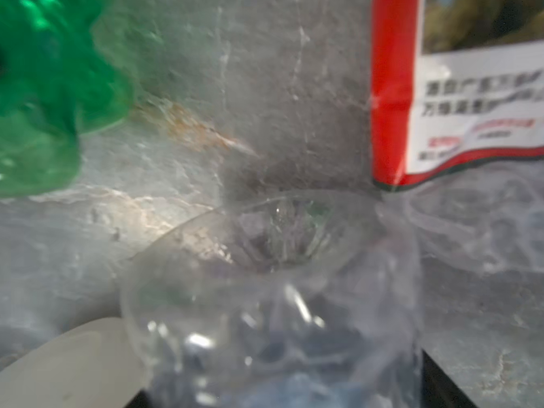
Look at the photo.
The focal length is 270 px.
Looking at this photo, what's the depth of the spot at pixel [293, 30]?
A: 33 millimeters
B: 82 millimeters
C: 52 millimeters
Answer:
B
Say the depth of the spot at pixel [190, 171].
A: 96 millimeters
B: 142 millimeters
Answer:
A
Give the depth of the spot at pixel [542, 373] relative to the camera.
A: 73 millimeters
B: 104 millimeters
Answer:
B
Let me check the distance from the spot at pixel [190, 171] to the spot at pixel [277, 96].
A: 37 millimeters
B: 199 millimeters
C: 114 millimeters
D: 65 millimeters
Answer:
A
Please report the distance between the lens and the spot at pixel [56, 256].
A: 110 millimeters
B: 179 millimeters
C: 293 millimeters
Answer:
A
